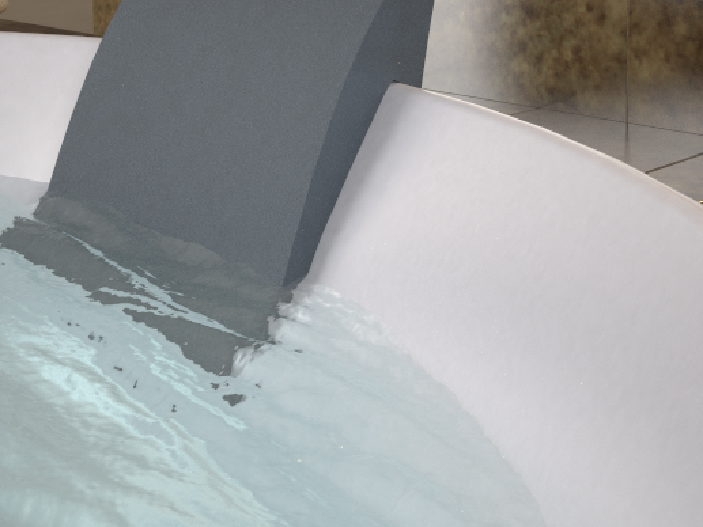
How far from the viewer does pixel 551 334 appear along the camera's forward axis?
600 mm

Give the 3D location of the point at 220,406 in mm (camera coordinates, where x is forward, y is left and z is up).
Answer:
(669, 70, -74)

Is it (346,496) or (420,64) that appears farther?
(420,64)

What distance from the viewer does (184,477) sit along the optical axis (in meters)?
0.58

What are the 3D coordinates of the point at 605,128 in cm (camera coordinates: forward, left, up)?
(166, -36, 19)

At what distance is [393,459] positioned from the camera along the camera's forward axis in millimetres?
606

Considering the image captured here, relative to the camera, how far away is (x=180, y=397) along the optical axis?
670 mm

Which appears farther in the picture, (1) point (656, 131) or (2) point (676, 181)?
(1) point (656, 131)

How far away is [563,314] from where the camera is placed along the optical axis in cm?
60

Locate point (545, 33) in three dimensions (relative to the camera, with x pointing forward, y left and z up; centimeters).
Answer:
(175, -30, 34)

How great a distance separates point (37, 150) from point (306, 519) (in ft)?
2.12

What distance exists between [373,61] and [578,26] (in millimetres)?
942

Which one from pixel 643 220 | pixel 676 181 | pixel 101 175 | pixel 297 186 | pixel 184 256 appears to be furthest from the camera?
pixel 676 181

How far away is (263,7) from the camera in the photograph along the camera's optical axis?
94 cm

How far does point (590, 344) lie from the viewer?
22.3 inches

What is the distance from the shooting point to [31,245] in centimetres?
92

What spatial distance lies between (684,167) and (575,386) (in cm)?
95

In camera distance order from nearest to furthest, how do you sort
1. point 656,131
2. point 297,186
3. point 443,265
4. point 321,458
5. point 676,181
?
point 321,458, point 443,265, point 297,186, point 676,181, point 656,131

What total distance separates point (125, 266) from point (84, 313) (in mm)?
102

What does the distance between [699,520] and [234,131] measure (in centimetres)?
56

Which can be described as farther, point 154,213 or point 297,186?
point 154,213

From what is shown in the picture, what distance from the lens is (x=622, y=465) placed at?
1.64ft

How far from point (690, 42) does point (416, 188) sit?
0.94 m
